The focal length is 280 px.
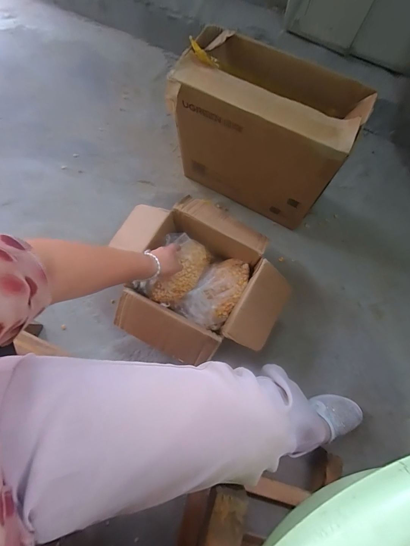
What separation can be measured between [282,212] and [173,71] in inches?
15.82

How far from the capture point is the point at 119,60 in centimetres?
98.6

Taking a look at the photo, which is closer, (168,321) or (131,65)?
(168,321)

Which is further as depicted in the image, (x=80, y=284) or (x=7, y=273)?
(x=80, y=284)

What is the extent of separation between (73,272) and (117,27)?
1.063m

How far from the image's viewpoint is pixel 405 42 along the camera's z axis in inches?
26.74

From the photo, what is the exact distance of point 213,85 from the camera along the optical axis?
20.88 inches

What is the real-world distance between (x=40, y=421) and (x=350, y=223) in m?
0.878

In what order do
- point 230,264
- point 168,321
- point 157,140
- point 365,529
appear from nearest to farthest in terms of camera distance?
1. point 365,529
2. point 168,321
3. point 230,264
4. point 157,140

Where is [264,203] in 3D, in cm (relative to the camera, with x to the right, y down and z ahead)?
(16.2, -18.8, 74.9)

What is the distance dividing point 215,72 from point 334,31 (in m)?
0.427

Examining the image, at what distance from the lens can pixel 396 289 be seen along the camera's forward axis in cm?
78.4

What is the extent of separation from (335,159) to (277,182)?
0.567ft

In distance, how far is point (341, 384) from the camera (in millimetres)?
695

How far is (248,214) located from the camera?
811 millimetres

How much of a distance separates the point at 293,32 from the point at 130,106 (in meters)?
0.526

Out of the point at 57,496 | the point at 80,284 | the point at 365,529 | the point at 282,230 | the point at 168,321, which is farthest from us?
the point at 282,230

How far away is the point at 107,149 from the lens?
873mm

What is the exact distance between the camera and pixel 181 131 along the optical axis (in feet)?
2.150

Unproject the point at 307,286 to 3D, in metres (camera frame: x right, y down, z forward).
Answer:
(0.283, 0.038, 0.763)

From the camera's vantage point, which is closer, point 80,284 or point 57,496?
point 57,496

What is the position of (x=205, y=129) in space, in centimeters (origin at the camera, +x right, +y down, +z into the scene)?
(0.2, -32.1, 61.8)

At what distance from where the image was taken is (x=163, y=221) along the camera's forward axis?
2.091ft
